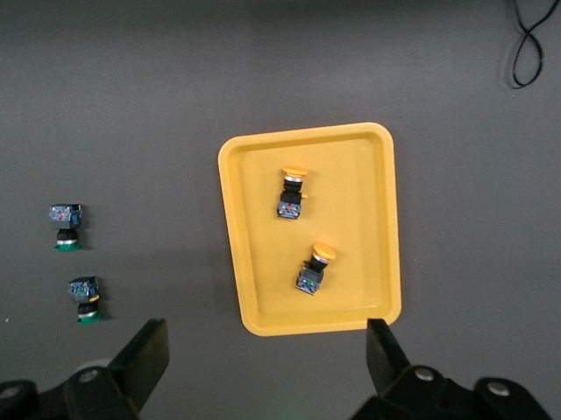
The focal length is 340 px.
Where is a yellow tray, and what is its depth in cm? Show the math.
Location: (349, 209)
Endpoints: (303, 130), (323, 331)
Apparent size = √((323 - 303)² + (331 - 130)²) = 202 px
Physical size ≈ 33.3 cm
Depth = focal length × physical size / apparent size = 340 × 33.3 / 202 = 56.0 cm
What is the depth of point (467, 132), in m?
0.520
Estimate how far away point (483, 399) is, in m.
0.093
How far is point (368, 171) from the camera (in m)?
0.539
